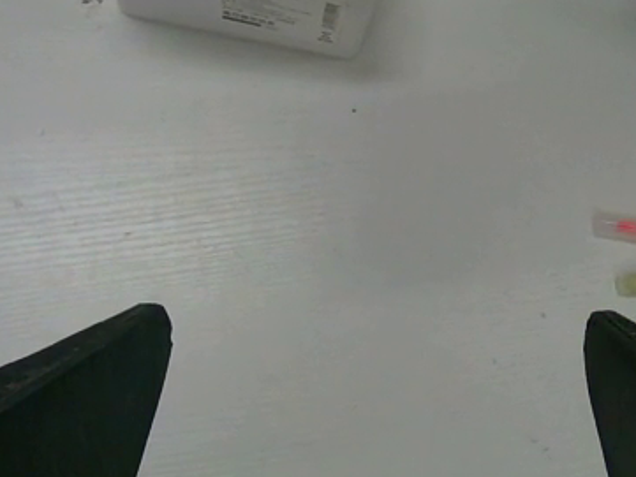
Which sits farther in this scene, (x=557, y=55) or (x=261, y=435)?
(x=557, y=55)

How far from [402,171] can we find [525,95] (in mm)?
94

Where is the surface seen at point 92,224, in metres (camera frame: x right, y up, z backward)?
(-0.117, 0.007, -0.376)

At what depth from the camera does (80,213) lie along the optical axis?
37.8cm

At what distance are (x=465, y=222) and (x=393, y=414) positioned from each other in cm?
11.4

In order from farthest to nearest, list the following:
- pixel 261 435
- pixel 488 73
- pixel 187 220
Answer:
pixel 488 73 > pixel 187 220 > pixel 261 435

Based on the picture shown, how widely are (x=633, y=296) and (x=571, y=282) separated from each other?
39mm

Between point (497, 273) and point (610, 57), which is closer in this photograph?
point (497, 273)

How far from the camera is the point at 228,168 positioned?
38.8cm

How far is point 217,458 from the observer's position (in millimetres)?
350

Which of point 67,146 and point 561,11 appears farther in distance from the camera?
point 561,11

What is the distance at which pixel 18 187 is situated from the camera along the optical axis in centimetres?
37.9

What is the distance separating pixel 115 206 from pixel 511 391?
0.23 meters

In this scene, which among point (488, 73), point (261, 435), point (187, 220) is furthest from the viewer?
point (488, 73)

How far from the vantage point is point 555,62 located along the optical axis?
41.7 cm

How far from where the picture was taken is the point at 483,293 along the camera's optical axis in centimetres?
37.8

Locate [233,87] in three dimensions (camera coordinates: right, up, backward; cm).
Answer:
(-4.7, 8.6, -40.1)

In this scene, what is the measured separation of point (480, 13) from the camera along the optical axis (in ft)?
1.39

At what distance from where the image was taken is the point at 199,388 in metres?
0.36

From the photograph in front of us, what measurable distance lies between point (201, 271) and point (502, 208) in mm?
172

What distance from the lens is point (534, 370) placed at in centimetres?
36.8

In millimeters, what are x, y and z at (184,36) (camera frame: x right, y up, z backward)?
(-76, 116, -407)

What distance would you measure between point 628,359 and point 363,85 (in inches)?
12.28
